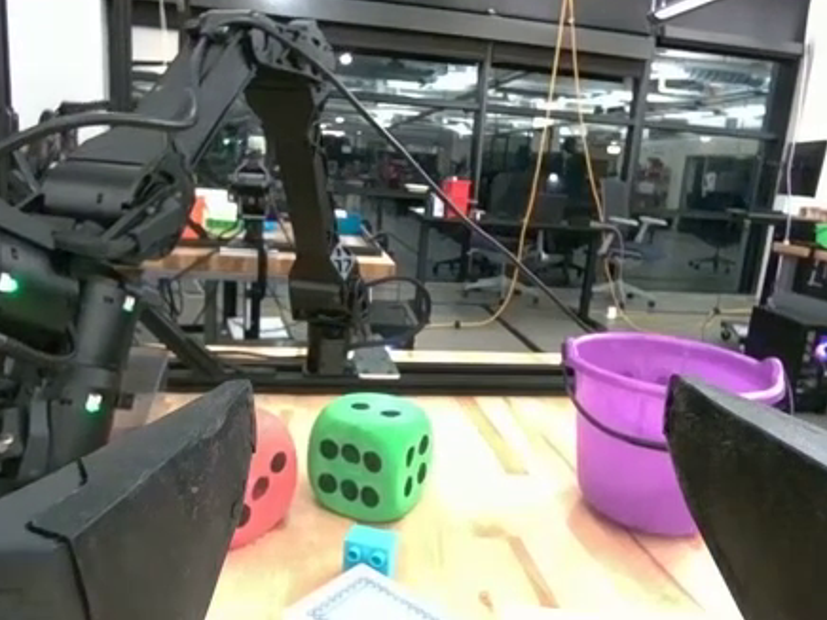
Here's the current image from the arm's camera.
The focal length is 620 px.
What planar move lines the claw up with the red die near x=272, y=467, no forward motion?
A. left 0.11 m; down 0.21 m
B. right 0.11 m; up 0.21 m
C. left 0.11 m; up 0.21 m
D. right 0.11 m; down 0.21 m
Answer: A
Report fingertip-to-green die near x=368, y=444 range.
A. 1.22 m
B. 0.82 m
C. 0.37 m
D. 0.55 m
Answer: C
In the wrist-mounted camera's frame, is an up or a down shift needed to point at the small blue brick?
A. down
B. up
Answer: A
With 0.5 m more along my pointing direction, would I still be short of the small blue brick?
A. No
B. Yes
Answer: A
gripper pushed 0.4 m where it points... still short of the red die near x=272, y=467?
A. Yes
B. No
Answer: B
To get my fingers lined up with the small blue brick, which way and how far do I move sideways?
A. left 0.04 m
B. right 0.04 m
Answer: A
